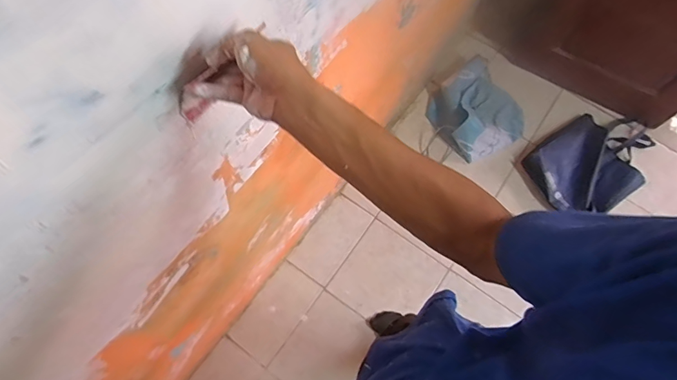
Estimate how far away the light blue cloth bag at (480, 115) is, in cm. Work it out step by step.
Endpoints: (452, 74), (505, 147)
Physical size ≈ 33.3 cm
Size in the image = √((505 - 452)² + (147 - 74)²) = 90 px
Focal length ≈ 430 px
Distance = focal length · physical size / size in the image = 430 · 33.3 / 90 = 159.1 cm
